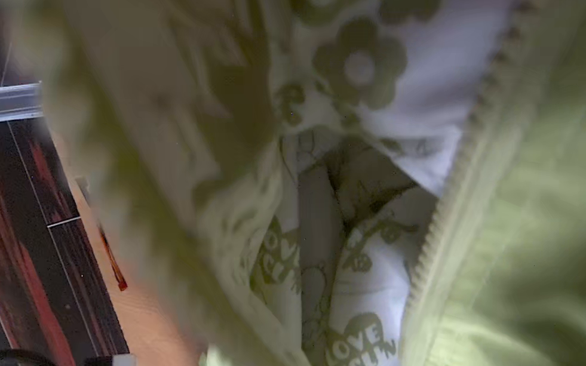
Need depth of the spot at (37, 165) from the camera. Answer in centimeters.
about 69.5 cm
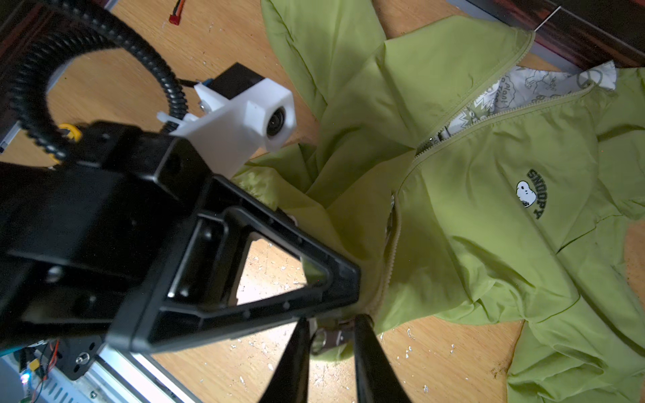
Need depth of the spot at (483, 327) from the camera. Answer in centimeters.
about 32.3 cm
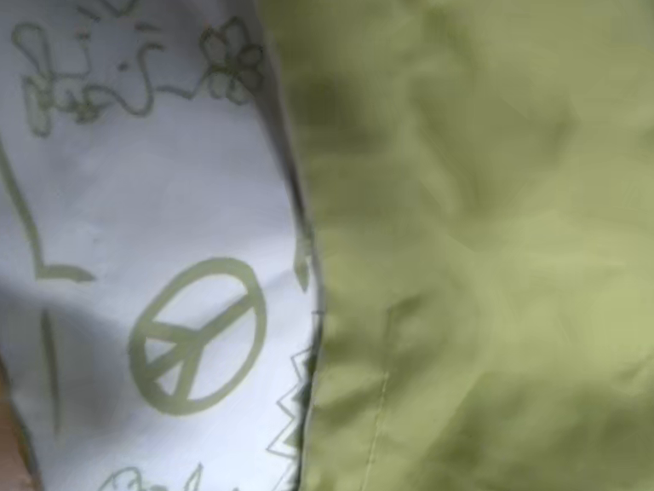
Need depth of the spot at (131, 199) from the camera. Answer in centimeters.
about 10.6 cm
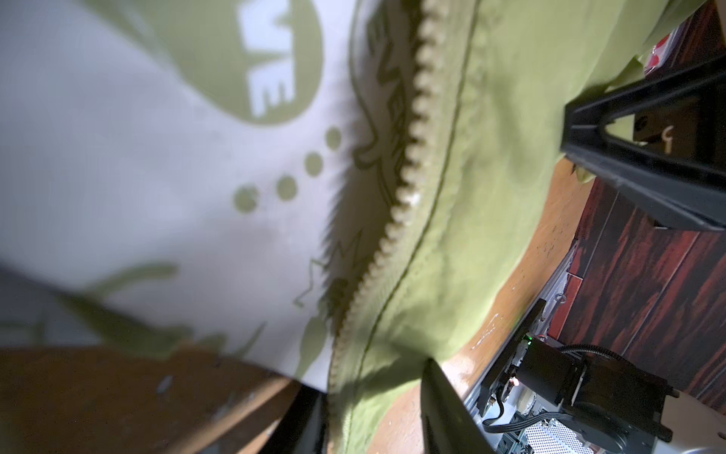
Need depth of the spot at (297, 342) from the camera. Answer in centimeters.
about 7.1 cm
